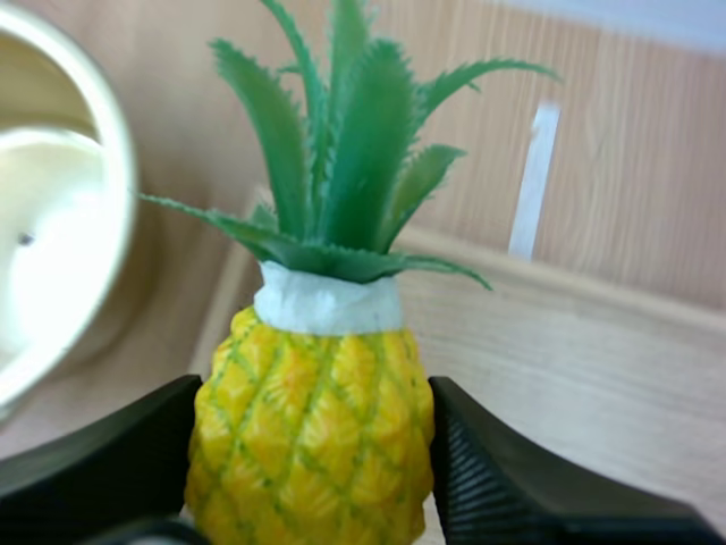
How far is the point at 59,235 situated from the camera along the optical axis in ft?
0.748

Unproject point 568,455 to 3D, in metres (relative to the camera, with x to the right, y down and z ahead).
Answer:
(0.095, 0.083, 0.203)

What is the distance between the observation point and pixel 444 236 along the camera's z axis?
9.16 inches

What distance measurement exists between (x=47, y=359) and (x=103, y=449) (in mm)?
97

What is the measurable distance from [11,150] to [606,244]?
317 mm

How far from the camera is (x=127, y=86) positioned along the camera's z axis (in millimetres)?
250

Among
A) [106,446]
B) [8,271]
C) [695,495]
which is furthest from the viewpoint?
[8,271]

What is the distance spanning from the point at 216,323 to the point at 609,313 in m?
0.198

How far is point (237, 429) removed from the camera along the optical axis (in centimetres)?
8.7

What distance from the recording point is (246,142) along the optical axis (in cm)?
24.4

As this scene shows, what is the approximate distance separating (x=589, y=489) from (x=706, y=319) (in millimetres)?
219

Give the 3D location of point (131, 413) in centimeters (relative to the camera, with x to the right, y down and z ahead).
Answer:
(-4.9, 2.8, 9.0)

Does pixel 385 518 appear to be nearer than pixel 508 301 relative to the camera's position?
Yes

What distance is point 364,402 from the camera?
0.087m

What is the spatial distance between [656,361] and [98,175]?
0.301 metres

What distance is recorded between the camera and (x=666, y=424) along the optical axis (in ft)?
0.676

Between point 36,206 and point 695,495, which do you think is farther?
point 36,206

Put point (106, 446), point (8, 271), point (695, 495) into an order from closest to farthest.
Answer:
1. point (106, 446)
2. point (695, 495)
3. point (8, 271)

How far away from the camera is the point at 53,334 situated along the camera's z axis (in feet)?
0.499

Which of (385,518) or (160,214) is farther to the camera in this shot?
(160,214)

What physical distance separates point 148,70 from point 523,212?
22.8 cm

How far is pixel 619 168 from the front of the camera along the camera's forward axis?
242mm

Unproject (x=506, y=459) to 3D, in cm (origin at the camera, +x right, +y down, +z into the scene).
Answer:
(2.3, 3.0, 7.2)
